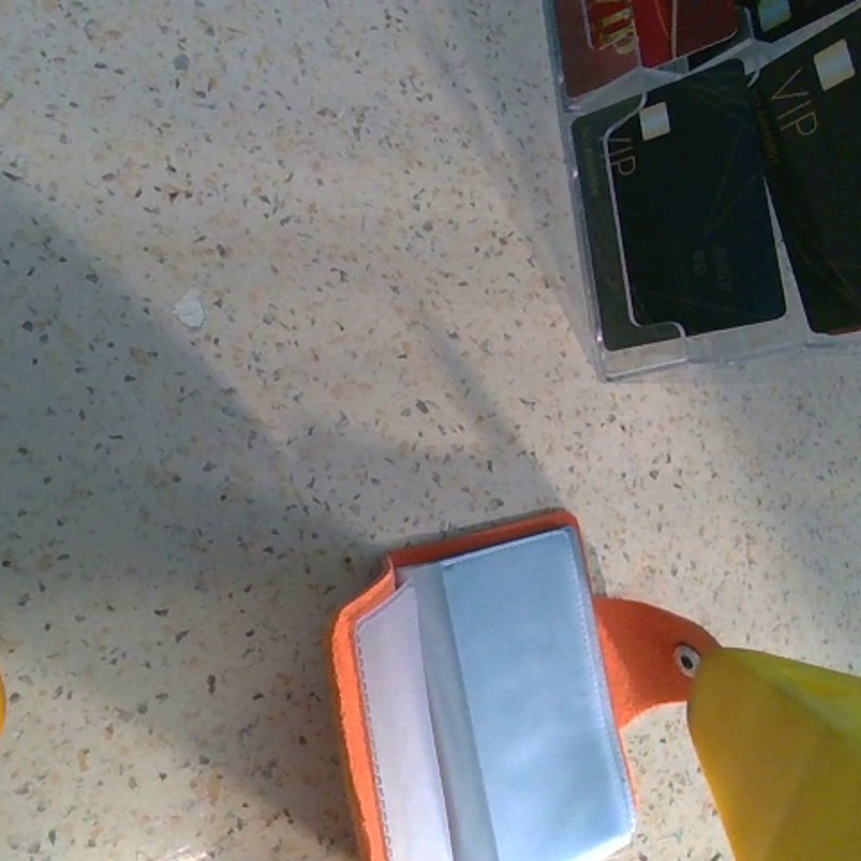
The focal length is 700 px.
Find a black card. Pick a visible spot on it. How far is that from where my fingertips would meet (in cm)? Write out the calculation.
Where the fingertips would meet: pixel (343, 686), depth ≈ 9.3 cm
Black card: pixel (698, 243), depth ≈ 22.1 cm
Ahead = object depth - fingertip depth = 22.1 - 9.3 = 12.8 cm
Right of the fingertips ≈ 11.5 cm
Down from the fingertips ≈ -9.4 cm
Straight-line distance = √(ahead² + right² + down²) = √(12.8² + 11.5² + (-9.4)²) = 19.6 cm
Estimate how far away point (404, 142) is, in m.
0.220
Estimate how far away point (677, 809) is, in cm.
23.0
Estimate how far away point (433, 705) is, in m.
0.185
